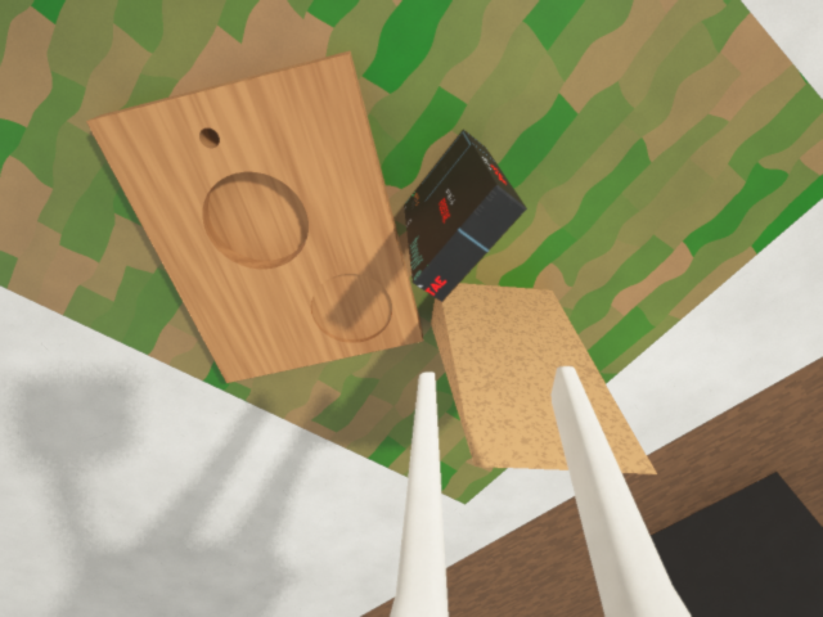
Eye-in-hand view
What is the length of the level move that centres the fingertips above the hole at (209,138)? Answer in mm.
116
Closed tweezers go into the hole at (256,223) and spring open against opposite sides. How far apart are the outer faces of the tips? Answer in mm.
51
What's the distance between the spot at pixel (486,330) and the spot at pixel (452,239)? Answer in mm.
81
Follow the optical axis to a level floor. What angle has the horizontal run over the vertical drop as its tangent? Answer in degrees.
32
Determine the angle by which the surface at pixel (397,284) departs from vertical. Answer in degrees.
90
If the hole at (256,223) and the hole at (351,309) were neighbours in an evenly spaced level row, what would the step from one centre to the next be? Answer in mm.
68
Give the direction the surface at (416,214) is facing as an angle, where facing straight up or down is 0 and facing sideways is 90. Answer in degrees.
90
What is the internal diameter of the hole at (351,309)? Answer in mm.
45
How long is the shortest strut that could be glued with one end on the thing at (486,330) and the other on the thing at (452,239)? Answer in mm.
38
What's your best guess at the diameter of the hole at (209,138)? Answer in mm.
9
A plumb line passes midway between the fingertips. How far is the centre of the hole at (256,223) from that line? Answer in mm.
94
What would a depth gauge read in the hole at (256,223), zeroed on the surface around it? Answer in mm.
11
